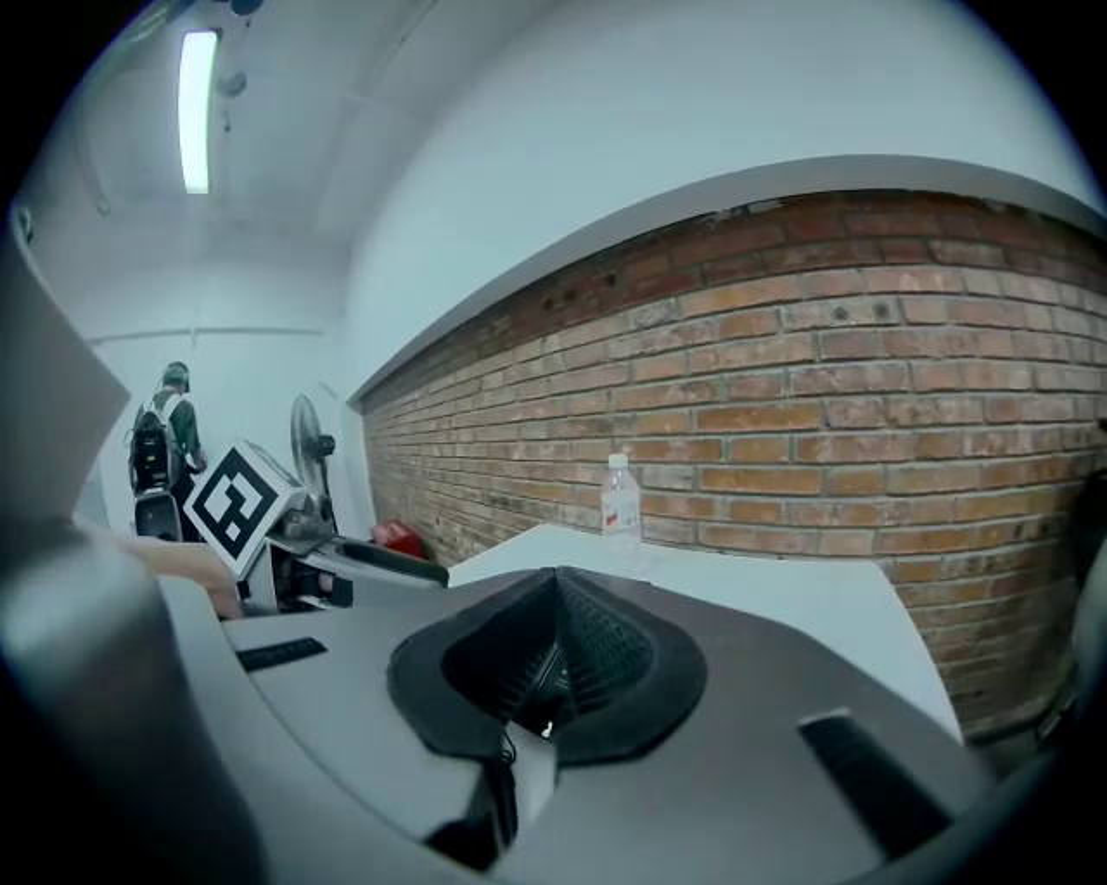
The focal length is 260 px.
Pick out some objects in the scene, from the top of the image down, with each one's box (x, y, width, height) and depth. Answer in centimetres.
1. clear plastic bottle: [602, 453, 40, 121]; 42.3 cm
2. red bag: [370, 520, 57, 40]; 124.9 cm

